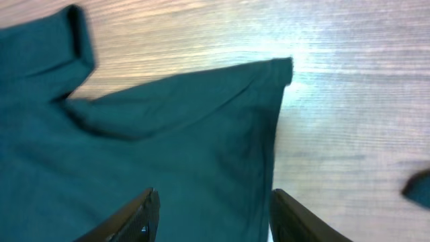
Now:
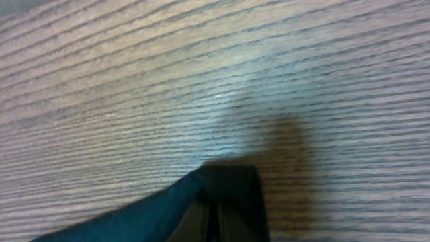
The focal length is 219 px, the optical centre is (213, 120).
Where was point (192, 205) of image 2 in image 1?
on the gripper
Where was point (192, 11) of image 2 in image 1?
out of view
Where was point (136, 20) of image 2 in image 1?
out of view
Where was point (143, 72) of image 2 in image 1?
out of view
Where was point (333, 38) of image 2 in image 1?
out of view
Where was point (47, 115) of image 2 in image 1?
[186, 10]
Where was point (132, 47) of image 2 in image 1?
out of view
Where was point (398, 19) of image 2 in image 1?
out of view
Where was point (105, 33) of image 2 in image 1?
out of view
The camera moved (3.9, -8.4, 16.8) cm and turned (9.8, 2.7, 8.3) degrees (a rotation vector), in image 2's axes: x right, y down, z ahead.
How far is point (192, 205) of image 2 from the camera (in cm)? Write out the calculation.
Match in image 1: it moves with the camera, so can't triangulate
Estimated depth ≈ 7.5 cm
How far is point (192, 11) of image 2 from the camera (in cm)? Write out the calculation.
Match in image 1: out of view, so can't triangulate
Estimated depth ≈ 12.1 cm
